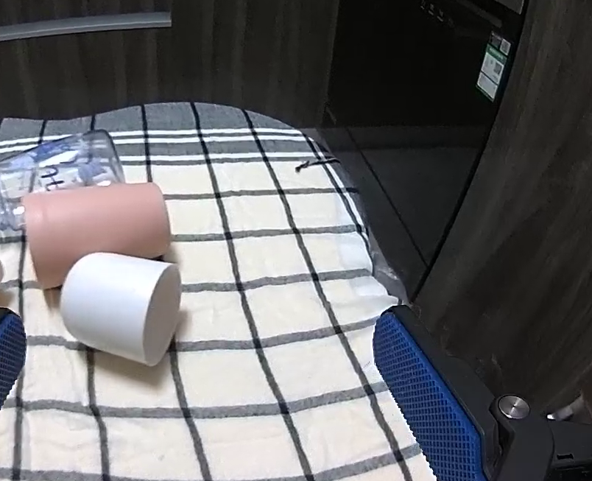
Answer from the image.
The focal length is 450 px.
measured depth of the spot at <411, 60>: 723 millimetres
far object the spot at <7, 91> vs the spot at <325, 102>: the spot at <325, 102>
measured depth of the spot at <216, 29>: 975 millimetres
range the spot at <325, 102> to the spot at <200, 79>: 344 millimetres
point-to-point distance the spot at <411, 60>–the spot at <43, 175>: 629 millimetres
d(the spot at <216, 29>, the spot at <7, 91>): 558 millimetres
distance from camera to the spot at <461, 32>: 573 millimetres
